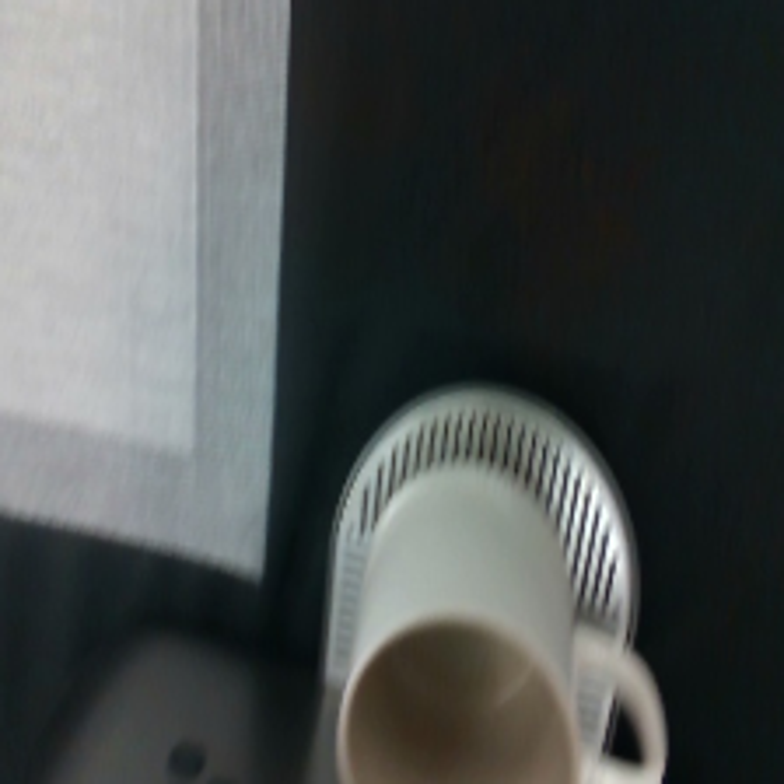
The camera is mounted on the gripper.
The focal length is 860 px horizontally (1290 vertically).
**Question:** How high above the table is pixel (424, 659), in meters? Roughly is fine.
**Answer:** 0.03 m

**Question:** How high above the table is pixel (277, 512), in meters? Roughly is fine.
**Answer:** 0.00 m

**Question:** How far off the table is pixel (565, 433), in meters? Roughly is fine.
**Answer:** 0.02 m

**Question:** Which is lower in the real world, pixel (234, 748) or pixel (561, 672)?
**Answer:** Pixel (234, 748)

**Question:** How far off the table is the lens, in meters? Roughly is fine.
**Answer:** 0.39 m

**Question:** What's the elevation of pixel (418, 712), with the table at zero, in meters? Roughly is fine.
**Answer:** 0.05 m

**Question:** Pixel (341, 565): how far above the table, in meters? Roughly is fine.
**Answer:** 0.02 m

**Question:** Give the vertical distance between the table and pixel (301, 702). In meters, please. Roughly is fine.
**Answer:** 0.03 m

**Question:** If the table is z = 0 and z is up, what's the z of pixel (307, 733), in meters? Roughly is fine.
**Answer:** 0.05 m

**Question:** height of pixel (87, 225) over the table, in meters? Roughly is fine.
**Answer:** 0.00 m

